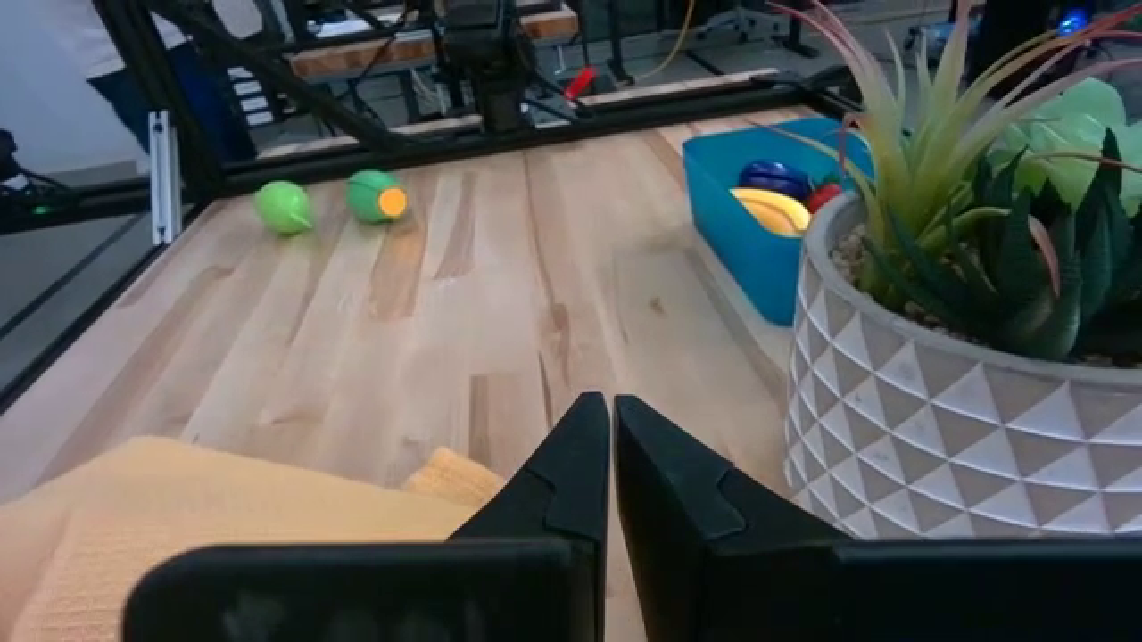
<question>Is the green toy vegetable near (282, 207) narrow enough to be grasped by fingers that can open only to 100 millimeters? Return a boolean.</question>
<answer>true</answer>
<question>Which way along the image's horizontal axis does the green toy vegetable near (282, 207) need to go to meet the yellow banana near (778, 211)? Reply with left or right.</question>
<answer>right</answer>
